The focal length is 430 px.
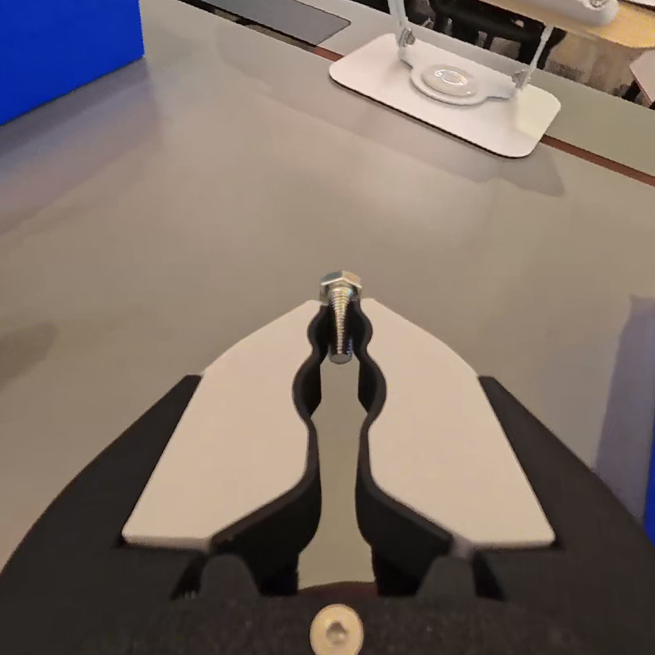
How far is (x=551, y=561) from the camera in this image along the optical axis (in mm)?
59

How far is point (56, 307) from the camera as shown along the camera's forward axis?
25.2 centimetres

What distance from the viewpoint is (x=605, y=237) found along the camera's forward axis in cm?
34.9

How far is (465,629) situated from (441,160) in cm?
39.7

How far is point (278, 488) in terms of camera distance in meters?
0.07

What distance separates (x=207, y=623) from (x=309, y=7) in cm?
67.7

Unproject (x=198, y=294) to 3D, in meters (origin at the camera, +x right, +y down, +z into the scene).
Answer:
(-0.079, -0.020, 0.269)

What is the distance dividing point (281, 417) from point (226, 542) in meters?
0.03

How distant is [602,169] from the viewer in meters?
0.41

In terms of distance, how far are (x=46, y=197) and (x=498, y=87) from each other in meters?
0.45

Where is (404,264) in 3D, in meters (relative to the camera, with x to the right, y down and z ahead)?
(0.056, -0.044, 0.304)

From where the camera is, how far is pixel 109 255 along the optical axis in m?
0.28

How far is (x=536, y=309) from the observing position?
0.961 ft

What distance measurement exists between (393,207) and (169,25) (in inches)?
13.84

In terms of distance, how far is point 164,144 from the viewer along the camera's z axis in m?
0.35

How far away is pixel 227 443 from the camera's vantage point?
0.257 feet

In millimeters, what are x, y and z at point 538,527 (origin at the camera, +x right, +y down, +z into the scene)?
(32, 30, 63)
